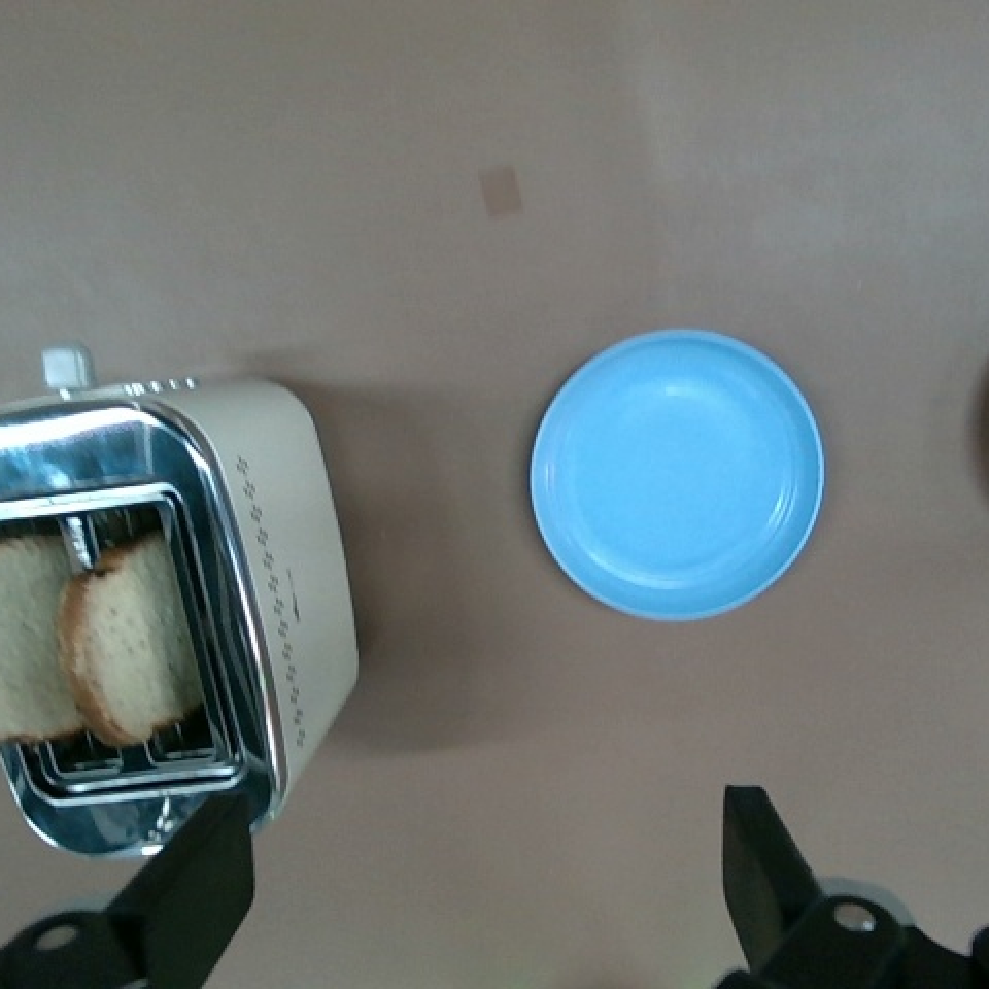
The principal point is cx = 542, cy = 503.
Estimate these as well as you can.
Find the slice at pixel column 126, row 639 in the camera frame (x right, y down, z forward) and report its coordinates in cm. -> -20.6, 6.8, 39.4
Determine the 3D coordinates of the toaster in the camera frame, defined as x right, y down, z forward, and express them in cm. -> -16.3, -1.9, 39.6
